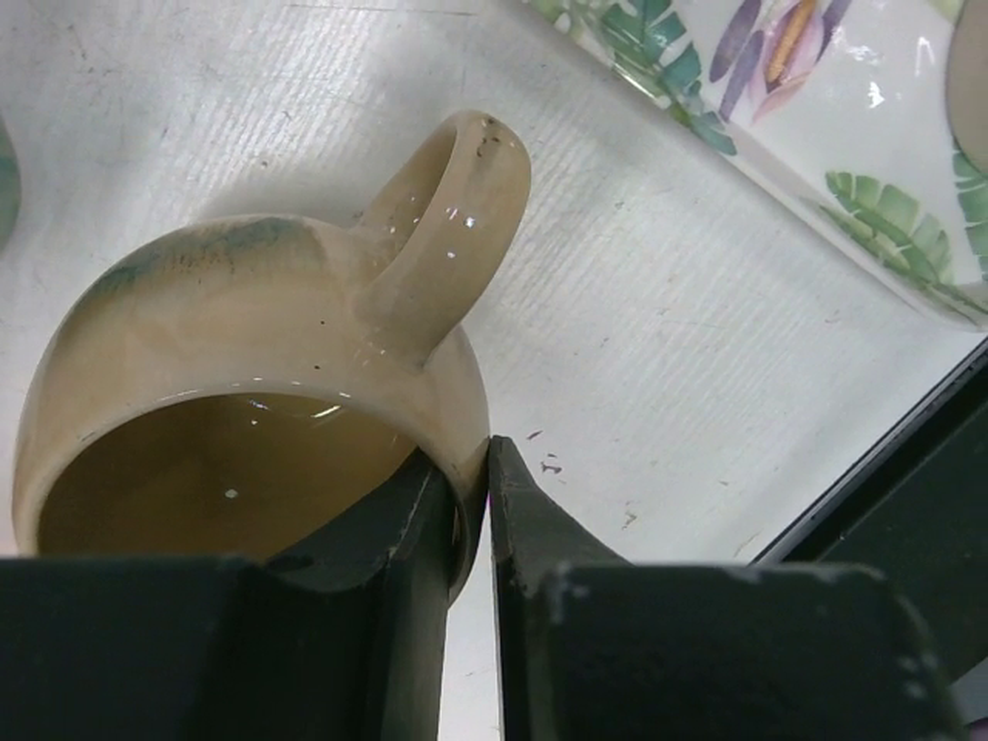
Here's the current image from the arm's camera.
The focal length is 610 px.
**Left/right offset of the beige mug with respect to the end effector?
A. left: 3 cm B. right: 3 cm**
A

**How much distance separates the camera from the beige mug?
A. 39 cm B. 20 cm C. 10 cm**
C

